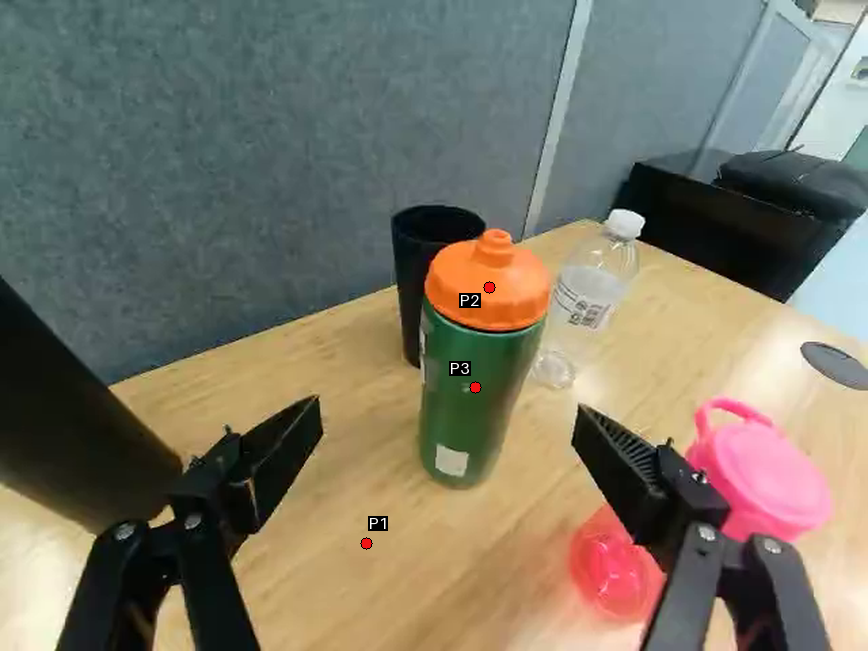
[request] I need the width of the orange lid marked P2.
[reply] roughly 66 mm
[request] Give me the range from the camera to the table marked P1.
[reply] roughly 252 mm
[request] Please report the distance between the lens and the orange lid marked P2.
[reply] roughly 157 mm
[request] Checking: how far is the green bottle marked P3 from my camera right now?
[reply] roughly 187 mm
